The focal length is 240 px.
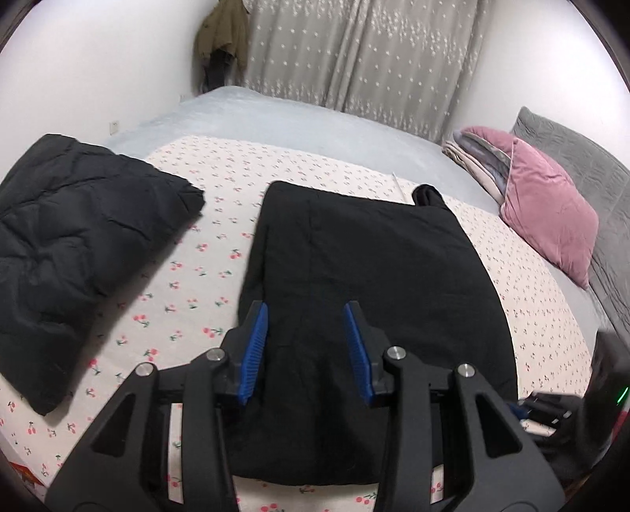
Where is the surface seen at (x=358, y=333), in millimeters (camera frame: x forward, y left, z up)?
(89, -21, -32)

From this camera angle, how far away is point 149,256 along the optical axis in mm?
221

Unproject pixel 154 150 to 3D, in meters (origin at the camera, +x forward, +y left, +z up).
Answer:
(0.474, 0.368, 0.245)

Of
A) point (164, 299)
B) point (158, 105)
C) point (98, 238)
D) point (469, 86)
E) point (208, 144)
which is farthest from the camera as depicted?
point (469, 86)

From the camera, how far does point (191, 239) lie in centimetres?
29.6

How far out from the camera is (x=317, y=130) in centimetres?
80.6

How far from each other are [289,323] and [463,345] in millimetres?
145

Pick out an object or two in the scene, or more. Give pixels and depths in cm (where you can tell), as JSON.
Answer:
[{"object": "folded quilted jacket", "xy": [75, 244]}, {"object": "bed", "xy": [221, 252], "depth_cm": 29.1}, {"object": "black coat", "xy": [366, 284], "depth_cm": 21.1}]

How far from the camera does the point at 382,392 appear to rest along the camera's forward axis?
0.201ft

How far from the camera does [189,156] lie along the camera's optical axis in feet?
1.536

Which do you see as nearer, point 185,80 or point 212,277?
point 212,277

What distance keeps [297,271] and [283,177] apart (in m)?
0.302

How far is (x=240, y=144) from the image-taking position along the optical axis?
22.56 inches

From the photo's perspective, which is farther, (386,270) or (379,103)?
(379,103)

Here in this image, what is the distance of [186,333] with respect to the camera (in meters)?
0.203

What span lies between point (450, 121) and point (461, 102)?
0.922 ft

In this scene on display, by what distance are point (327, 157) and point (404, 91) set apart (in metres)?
2.112

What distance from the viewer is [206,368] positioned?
65mm
